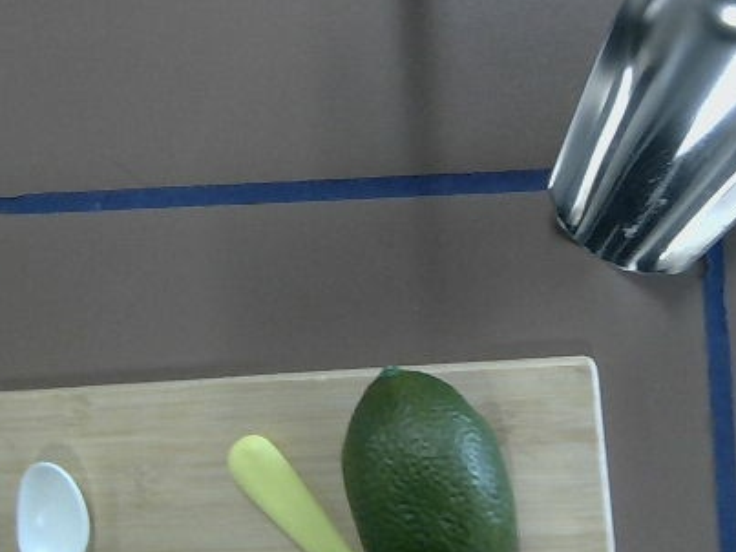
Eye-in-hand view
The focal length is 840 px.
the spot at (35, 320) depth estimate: 43cm
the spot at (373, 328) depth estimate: 39cm
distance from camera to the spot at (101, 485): 41cm
